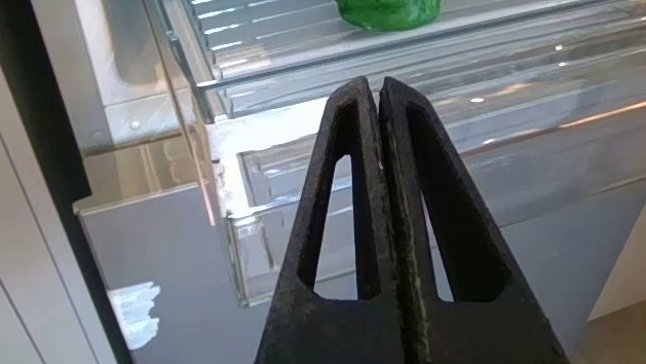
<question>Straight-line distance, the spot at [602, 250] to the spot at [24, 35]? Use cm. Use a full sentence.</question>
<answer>The actual distance between the spot at [602, 250] and the spot at [24, 35] is close to 71.1 centimeters.</answer>
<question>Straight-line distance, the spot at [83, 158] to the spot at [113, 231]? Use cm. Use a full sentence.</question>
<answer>The actual distance between the spot at [83, 158] and the spot at [113, 231] is close to 6.4 centimeters.</answer>
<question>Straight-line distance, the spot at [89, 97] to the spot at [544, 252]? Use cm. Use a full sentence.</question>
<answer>The actual distance between the spot at [89, 97] and the spot at [544, 252] is close to 55.0 centimeters.</answer>
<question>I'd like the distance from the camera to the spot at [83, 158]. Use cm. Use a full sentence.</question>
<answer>The spot at [83, 158] lies at roughly 52.7 centimeters from the camera.</answer>
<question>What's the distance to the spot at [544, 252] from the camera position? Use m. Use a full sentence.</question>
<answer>The distance from the camera to the spot at [544, 252] is 0.803 meters.</answer>
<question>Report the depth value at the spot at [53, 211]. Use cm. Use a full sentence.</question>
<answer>The camera sees the spot at [53, 211] at a depth of 60.2 centimeters.</answer>
